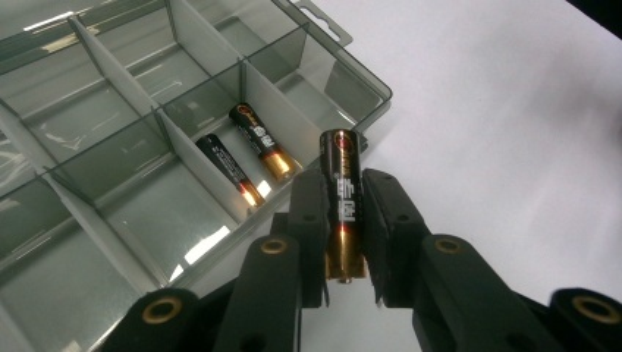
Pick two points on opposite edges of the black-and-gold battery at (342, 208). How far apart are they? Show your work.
Physical span ≈ 4.3 cm
Opposite edges: (338, 129), (346, 281)
Span in pixels = √((346 - 338)² + (281 - 129)²) = 152 px
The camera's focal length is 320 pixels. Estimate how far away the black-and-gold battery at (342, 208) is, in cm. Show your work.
Distance from the camera = focal length × physical span / span in pixels = 320 × 4.3 / 152 = 9.1 cm
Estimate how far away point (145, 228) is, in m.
0.155
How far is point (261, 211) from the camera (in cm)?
13.2
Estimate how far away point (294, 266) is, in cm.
6.3
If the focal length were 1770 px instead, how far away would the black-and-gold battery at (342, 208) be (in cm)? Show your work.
Distance from the camera = focal length × physical span / span in pixels = 1770 × 4.3 / 152 = 50.1 cm
